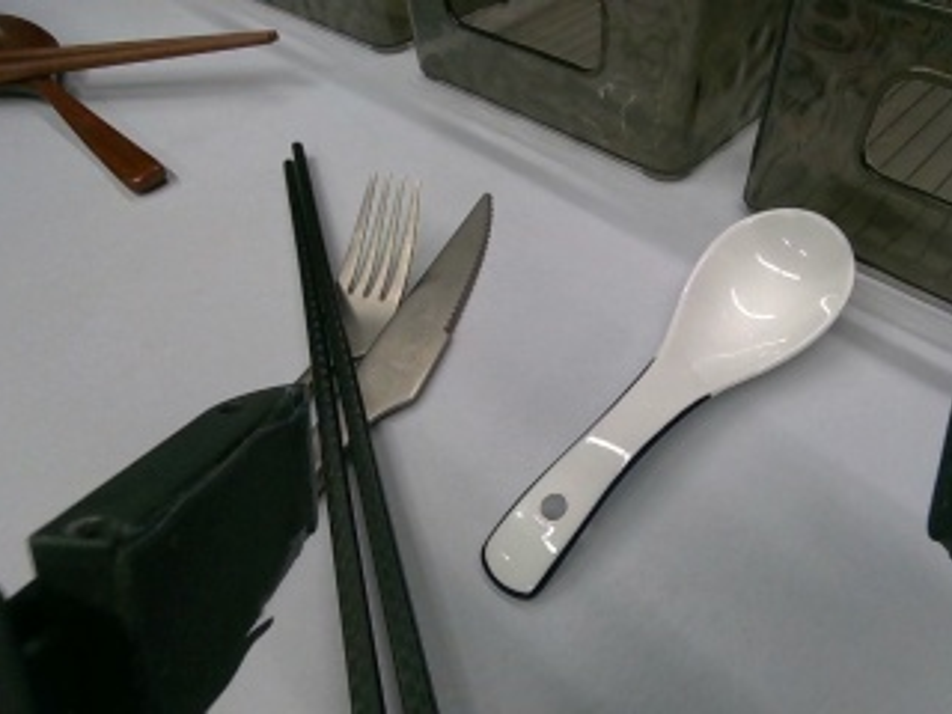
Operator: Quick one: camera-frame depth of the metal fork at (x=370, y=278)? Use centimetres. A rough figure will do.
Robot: 20 centimetres
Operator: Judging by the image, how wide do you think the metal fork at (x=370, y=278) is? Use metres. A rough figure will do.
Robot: 0.02 metres
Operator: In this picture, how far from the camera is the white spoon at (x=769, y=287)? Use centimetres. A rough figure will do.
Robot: 18 centimetres
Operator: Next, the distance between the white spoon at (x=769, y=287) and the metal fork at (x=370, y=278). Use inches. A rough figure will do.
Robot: 5 inches
